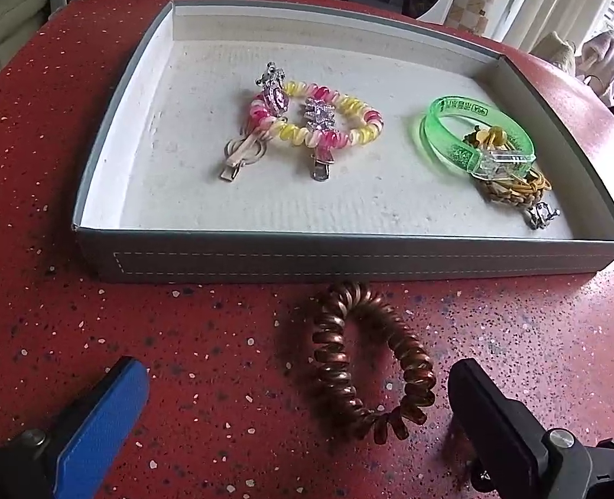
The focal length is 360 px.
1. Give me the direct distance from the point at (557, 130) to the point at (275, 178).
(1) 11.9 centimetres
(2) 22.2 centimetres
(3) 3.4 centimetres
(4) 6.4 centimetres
(2)
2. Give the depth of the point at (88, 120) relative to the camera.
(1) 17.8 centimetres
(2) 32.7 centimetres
(1)
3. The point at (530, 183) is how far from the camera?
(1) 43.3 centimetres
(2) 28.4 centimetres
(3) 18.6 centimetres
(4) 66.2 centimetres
(3)
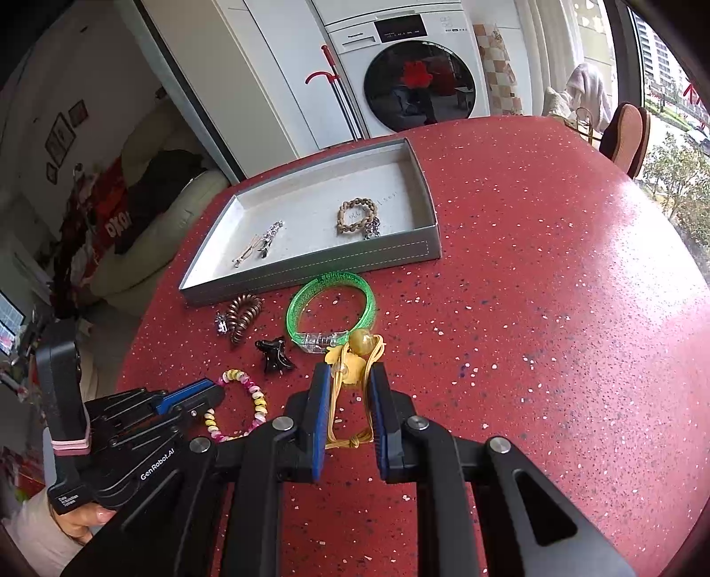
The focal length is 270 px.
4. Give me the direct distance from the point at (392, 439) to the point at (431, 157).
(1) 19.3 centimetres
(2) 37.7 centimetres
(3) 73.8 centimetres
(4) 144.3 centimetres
(2)
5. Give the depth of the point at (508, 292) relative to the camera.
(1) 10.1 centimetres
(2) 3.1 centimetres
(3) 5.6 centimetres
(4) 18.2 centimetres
(4)
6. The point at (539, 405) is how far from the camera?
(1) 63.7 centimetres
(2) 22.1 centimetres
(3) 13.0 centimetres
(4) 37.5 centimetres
(3)
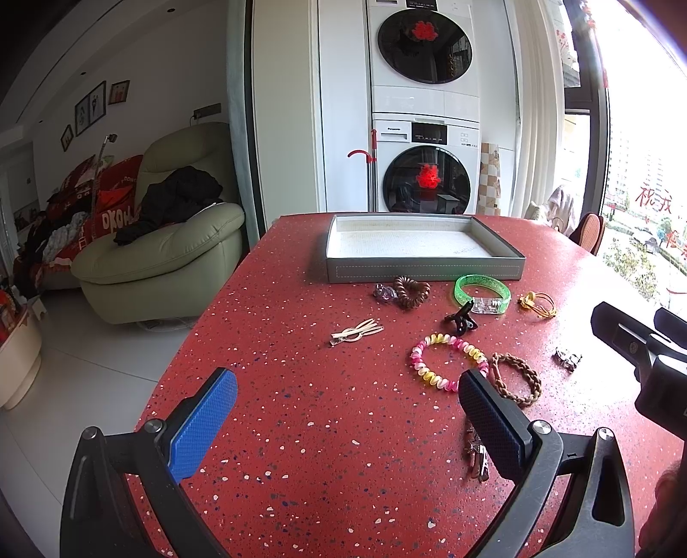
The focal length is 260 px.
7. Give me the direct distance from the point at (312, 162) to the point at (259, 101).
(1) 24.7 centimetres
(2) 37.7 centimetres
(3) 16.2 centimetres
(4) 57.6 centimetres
(2)
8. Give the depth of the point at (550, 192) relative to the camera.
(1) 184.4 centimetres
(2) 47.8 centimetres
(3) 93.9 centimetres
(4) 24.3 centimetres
(3)
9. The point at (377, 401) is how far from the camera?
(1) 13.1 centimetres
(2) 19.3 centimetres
(2)
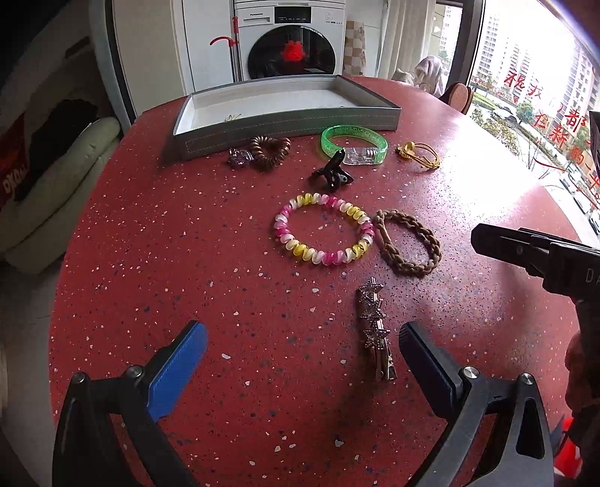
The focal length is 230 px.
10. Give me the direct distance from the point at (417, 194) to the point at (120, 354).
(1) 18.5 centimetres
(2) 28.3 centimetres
(2)
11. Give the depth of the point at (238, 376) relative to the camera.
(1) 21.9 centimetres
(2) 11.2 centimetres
(2)
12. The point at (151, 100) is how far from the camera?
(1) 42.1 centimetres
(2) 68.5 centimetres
(2)
